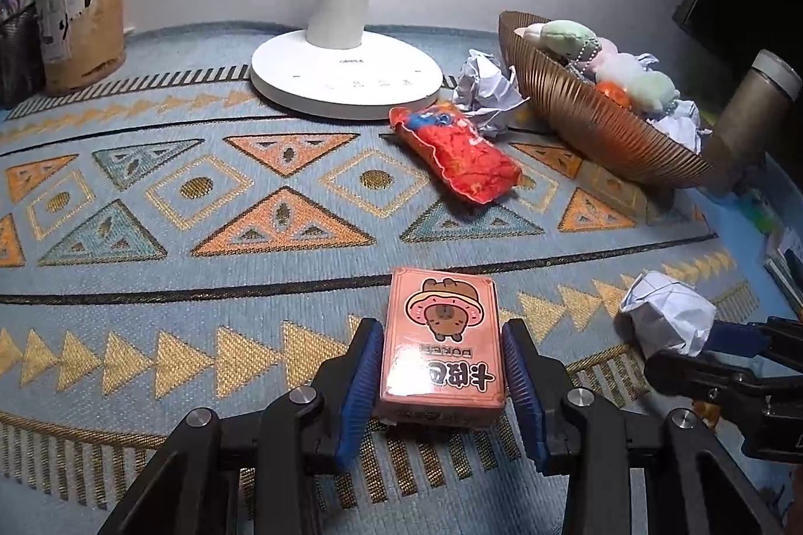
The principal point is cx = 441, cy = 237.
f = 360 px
### Where would the cartoon bear be in the camera's coordinate system (x right, y down, z forward)? Give x, y, z in centimetres.
(0.2, 2.5, 12.4)

### xyz of the white desk lamp relative to the camera, in centimetres, axes x right, y down, z forward.
(-7.9, -12.5, 24.0)

